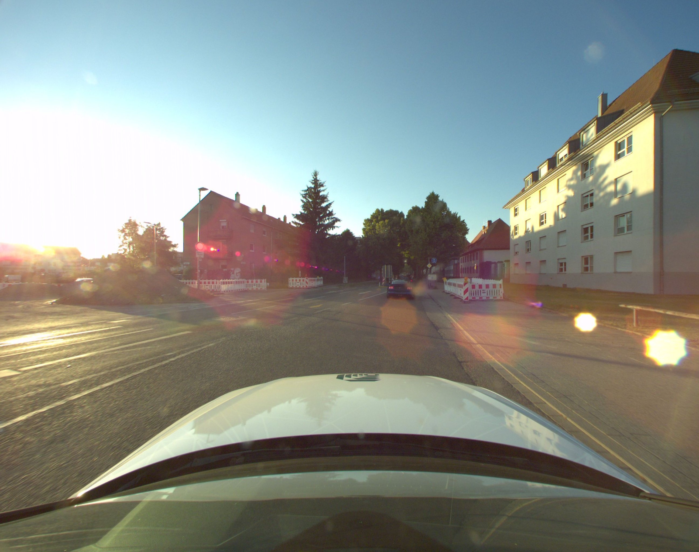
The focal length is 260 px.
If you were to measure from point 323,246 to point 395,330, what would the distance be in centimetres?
3730

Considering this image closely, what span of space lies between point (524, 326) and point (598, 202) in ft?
68.3

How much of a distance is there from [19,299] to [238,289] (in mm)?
14714

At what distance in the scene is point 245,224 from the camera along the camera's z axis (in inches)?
1439

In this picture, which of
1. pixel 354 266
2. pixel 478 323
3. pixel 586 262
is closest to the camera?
pixel 478 323

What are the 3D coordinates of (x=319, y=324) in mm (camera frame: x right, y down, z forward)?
(-1081, 1542, 8131)

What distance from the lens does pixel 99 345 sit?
224 inches

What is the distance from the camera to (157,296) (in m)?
16.9

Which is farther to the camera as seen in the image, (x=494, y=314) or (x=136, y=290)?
(x=136, y=290)

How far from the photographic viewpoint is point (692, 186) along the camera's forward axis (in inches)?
624

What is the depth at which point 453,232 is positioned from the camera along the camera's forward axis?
94.8 ft

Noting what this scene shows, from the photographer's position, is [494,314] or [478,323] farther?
[494,314]

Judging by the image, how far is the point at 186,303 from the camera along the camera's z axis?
1497cm

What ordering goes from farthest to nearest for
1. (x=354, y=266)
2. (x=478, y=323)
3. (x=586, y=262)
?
(x=354, y=266) → (x=586, y=262) → (x=478, y=323)

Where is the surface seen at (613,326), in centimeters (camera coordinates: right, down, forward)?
(746, 149, 754)

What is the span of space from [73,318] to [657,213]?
30.7 meters

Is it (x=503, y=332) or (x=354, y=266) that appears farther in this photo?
(x=354, y=266)

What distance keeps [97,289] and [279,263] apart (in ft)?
98.3

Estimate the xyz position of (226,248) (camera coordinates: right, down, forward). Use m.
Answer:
(-17.52, -3.51, 35.75)

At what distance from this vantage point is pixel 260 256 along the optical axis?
132 ft

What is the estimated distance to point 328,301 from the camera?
15.2 metres

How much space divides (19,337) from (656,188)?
29712 millimetres

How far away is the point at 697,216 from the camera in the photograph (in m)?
15.8
